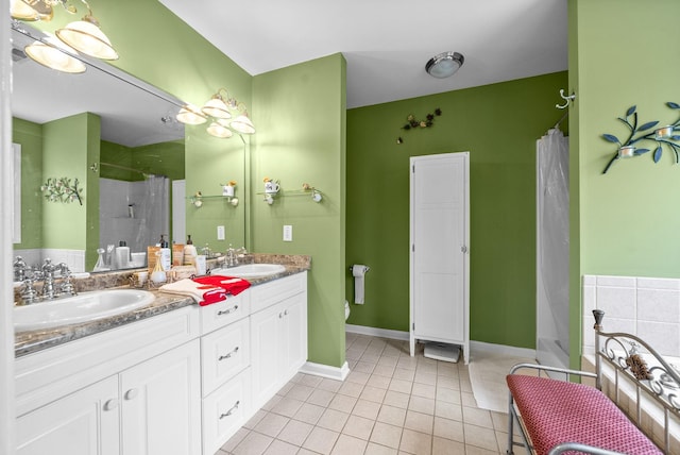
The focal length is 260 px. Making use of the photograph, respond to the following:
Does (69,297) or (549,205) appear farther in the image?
(549,205)

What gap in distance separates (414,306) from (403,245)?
67 centimetres

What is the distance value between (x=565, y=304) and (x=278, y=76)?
10.1 ft

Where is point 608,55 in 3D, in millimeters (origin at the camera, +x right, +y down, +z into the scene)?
(1452, -929, 1418)

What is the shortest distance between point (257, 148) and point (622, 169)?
2.48 m

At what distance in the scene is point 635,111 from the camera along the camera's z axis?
1.37m

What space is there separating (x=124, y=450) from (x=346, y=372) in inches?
60.4

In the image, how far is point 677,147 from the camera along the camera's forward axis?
52.0 inches

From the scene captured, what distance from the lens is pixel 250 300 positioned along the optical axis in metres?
1.53

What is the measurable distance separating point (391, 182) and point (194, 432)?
2.56 meters

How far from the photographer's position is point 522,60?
85.9 inches

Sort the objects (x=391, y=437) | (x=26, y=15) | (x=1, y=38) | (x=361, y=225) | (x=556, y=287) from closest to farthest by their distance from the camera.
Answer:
(x=1, y=38) → (x=26, y=15) → (x=391, y=437) → (x=556, y=287) → (x=361, y=225)

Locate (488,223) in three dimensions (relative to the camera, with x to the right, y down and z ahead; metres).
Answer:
(1.45, -0.04, 2.56)

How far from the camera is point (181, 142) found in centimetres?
183

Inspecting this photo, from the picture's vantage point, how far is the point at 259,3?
1650mm

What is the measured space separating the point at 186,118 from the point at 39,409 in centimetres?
172

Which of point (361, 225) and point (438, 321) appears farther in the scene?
point (361, 225)

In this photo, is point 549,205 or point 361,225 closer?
point 549,205

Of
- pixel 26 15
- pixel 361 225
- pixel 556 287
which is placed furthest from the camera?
pixel 361 225

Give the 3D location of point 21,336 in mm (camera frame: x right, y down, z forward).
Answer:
(-898, 307, 739)

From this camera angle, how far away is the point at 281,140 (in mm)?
2277

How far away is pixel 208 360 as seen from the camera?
1253 millimetres

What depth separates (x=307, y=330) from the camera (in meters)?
2.18
